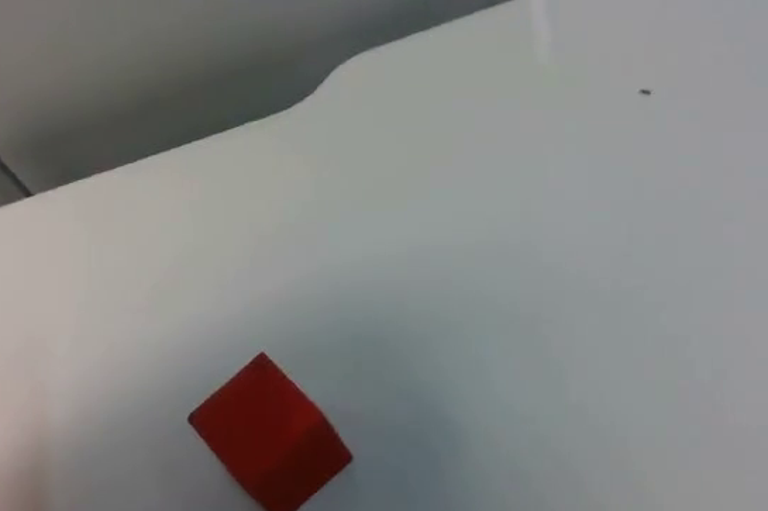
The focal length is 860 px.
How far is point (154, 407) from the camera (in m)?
0.48
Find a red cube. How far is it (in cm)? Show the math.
Pixel: (265, 430)
Edge pixels: (225, 384), (317, 490)
Size in the image = √((317 − 225)² + (490 − 384)²) = 140 px
Physical size ≈ 6.7 cm
Distance = focal length × physical size ÷ size in the image = 860 × 6.7 ÷ 140 = 41.2 cm
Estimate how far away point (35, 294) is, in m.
0.56
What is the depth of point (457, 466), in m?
0.40
